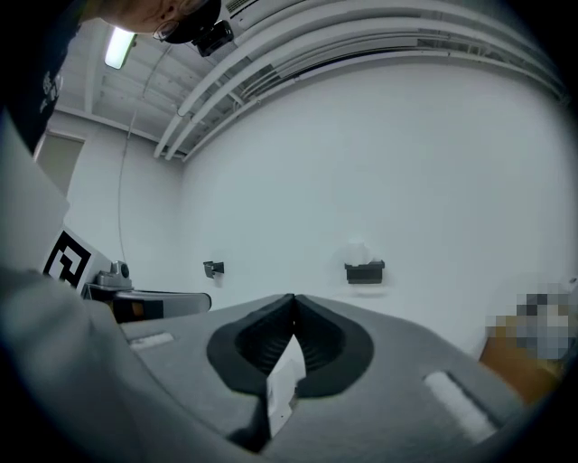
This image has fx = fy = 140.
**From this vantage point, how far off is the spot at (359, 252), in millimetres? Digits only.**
615

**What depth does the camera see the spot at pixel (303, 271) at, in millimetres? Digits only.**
742

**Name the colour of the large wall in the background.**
White.

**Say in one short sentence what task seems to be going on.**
A gripper seems to be holding a thin, pale, flat item between its dark fingers.

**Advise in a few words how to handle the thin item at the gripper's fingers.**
Grip it gently, without creasing it.

